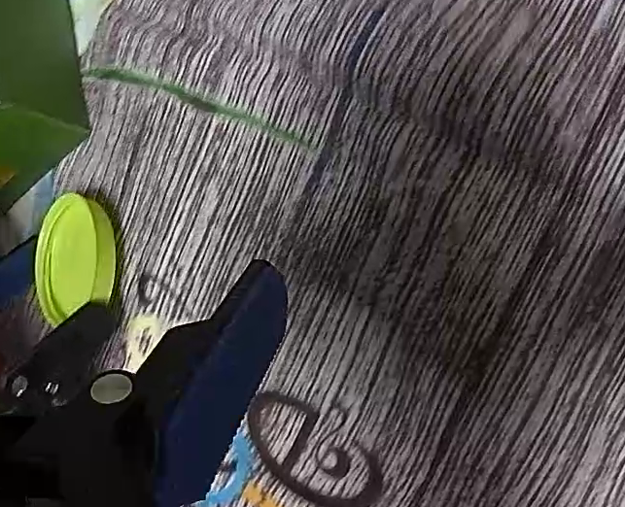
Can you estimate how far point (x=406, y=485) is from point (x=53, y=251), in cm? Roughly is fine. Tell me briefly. Straight-line distance, point (x=53, y=251) to point (x=406, y=485): 16 cm.
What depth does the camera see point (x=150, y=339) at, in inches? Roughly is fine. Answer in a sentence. The range from the camera to point (x=150, y=339) is 9 in.
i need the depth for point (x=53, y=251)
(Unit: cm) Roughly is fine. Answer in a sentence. Relative to the camera, point (x=53, y=251) sits at a depth of 24 cm.
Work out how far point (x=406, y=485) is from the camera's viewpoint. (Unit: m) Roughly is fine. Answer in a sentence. In camera coordinates, point (x=406, y=485) has a depth of 0.18 m.
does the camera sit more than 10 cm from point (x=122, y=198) Yes.
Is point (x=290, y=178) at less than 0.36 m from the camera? Yes.
